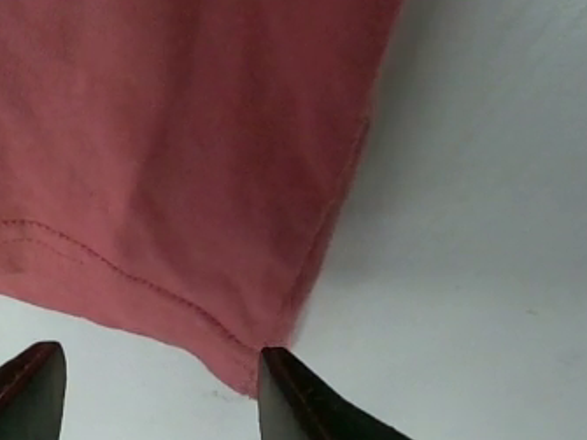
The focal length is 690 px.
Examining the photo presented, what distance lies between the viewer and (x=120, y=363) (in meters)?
0.207

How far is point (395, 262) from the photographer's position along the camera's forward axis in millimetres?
162

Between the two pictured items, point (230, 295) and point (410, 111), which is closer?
point (410, 111)

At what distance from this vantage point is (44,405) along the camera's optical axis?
0.400 ft

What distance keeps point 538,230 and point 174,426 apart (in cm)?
13.6

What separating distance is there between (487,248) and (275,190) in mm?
48

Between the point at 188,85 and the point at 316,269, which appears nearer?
the point at 188,85

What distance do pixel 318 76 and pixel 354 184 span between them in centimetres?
2.9

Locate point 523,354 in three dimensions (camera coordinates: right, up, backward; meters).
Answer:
(0.055, -0.033, -0.175)

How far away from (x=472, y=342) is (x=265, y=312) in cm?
5.2

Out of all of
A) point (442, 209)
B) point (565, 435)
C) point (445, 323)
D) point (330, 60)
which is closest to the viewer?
point (330, 60)

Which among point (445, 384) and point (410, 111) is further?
point (445, 384)

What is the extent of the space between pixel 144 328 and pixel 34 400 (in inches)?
2.82

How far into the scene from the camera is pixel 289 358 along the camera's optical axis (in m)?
0.132

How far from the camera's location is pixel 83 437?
0.794ft

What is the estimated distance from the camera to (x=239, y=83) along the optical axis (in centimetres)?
13.4

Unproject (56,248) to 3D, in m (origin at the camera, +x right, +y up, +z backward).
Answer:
(-0.062, -0.007, -0.173)

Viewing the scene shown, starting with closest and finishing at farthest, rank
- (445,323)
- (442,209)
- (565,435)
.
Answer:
(442,209) < (445,323) < (565,435)

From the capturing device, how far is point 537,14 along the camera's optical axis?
0.122m

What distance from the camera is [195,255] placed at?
16.4cm

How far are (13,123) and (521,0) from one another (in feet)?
0.340

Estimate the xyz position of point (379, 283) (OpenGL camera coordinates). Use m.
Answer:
(0.020, -0.015, -0.167)

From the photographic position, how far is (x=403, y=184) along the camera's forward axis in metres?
0.148
